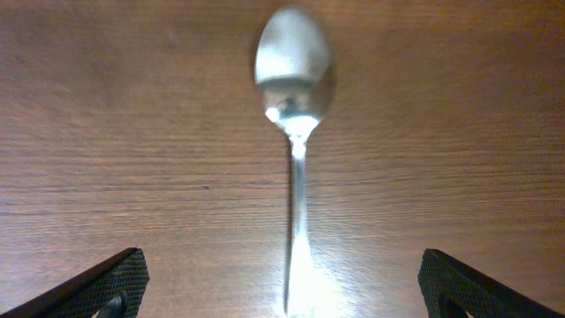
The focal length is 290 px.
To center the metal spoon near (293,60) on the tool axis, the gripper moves 0.3in right and 2.2in up.
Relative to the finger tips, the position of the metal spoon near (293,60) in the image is higher.
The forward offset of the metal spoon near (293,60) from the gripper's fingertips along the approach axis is 3.6in.
